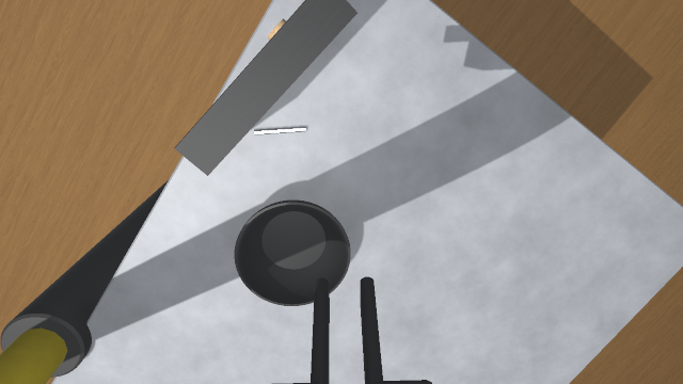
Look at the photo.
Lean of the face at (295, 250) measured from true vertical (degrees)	90
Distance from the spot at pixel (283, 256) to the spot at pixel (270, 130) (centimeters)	15
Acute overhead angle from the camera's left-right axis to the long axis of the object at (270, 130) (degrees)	3
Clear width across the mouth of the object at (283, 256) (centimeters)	12
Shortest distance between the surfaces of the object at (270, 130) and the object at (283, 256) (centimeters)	7
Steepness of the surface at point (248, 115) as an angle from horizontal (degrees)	0
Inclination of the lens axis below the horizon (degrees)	71
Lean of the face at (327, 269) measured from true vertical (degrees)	38
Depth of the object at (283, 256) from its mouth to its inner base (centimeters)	4
